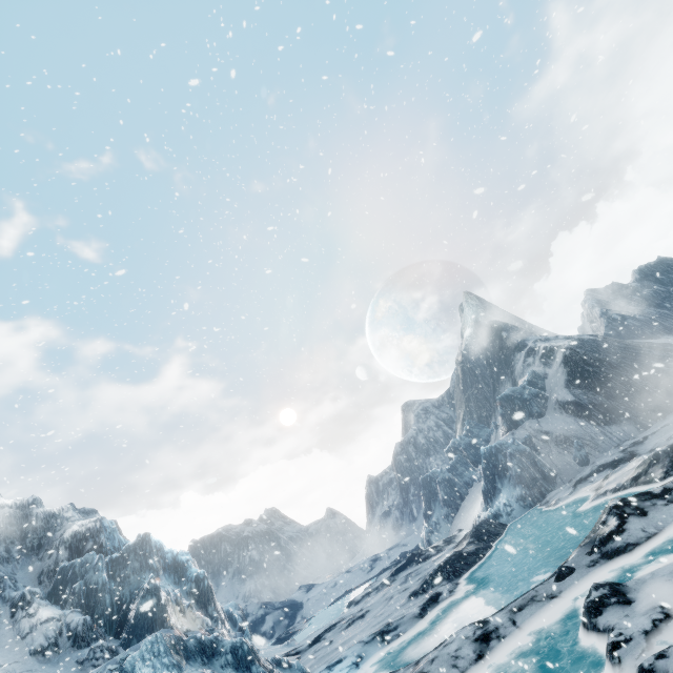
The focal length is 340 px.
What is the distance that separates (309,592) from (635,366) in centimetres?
6088

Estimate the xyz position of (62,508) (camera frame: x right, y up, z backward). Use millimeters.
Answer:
(-29968, -18809, -36812)

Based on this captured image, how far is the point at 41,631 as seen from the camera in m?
23.3

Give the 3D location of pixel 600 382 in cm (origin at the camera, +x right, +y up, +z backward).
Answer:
(2643, -457, -3362)

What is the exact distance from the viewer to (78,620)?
23.9 m

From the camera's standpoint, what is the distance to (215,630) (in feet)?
63.7

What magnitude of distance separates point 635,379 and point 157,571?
4800 centimetres

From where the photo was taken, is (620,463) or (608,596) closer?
(608,596)

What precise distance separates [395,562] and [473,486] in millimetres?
14848

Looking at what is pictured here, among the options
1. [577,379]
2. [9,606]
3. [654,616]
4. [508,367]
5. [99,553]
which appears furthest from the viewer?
[508,367]

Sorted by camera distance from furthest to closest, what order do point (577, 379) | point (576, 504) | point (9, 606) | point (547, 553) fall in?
point (577, 379) > point (9, 606) > point (576, 504) > point (547, 553)

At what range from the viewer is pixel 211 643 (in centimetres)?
1733

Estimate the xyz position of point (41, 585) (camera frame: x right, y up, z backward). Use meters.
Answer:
(-25.31, -21.34, -28.88)

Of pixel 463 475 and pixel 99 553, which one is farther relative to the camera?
pixel 463 475

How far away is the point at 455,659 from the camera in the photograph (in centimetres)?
952

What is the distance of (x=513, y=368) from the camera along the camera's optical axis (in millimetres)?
49906

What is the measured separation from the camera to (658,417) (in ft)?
93.8

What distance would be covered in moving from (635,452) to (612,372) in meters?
13.7

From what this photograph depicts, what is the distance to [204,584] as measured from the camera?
32000 mm

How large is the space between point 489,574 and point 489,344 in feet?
157

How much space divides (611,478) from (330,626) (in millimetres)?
21469

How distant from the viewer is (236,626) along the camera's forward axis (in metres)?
32.0

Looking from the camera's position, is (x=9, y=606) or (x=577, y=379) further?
(x=577, y=379)
